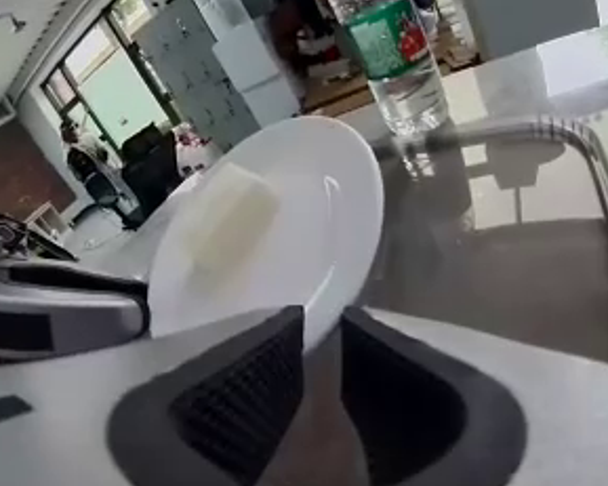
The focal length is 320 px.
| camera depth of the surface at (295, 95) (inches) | 100.4 |
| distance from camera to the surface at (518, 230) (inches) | 6.2 |
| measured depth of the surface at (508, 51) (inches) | 44.2 |
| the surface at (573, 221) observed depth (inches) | 5.5 |
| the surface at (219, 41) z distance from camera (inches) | 91.8 |
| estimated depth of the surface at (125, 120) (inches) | 161.5 |
